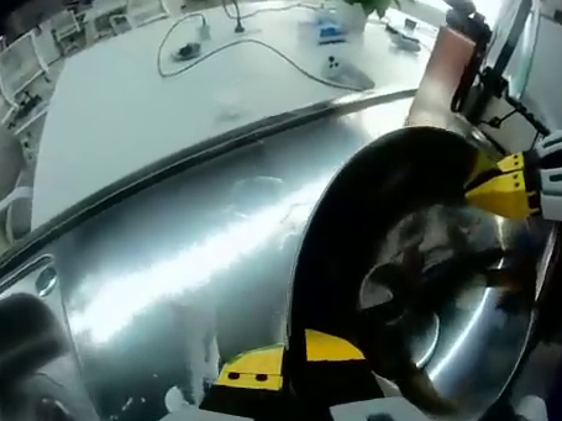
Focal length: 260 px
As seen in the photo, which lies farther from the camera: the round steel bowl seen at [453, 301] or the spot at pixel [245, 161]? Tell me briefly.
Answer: the spot at pixel [245, 161]
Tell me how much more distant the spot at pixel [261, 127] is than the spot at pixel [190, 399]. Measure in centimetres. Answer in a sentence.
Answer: The spot at pixel [261, 127] is farther by 16.8 centimeters.
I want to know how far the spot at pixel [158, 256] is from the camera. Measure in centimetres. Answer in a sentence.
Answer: The camera is 23.1 centimeters from the spot at pixel [158, 256].
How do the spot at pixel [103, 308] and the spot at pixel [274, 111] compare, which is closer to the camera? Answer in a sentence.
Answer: The closer one is the spot at pixel [103, 308].
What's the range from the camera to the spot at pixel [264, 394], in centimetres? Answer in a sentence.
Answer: It's 6.7 centimeters away.
